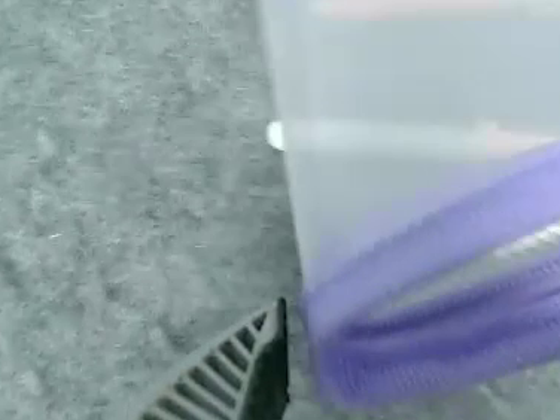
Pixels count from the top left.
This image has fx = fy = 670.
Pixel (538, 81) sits 22.3 cm from the camera.
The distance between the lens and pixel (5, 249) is 22.4 cm.
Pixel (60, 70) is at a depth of 23.9 cm.
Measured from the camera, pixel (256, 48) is 24.6 cm away.
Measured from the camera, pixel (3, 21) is 24.2 cm away.
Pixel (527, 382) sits 22.4 cm from the camera.
